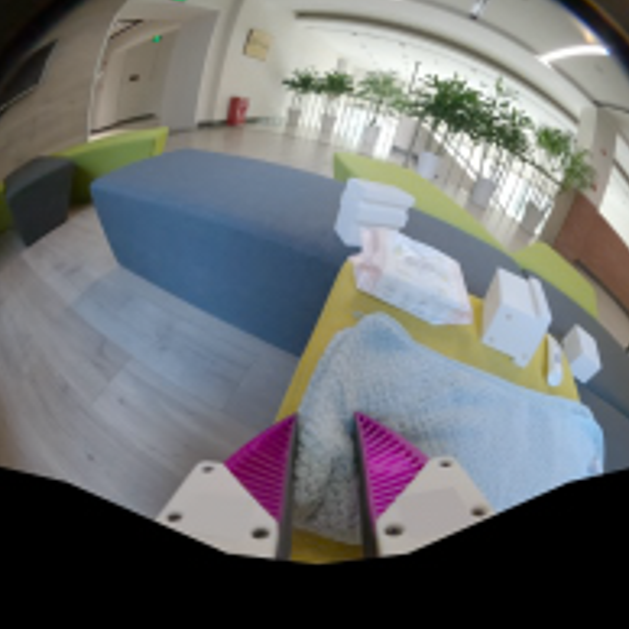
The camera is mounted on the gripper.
The depth of pixel (x=465, y=228) is thirty-two inches.
From the viewpoint, pixel (x=442, y=144) is farther than pixel (x=215, y=419) by approximately one hundred twenty-six inches.
Along the camera's viewing axis, pixel (x=458, y=299) is eleven inches out.
Depth comparison of pixel (x=462, y=374) and pixel (x=484, y=183): the farther is pixel (x=484, y=183).
The estimated depth of pixel (x=449, y=312) from the camera is twelve inches.
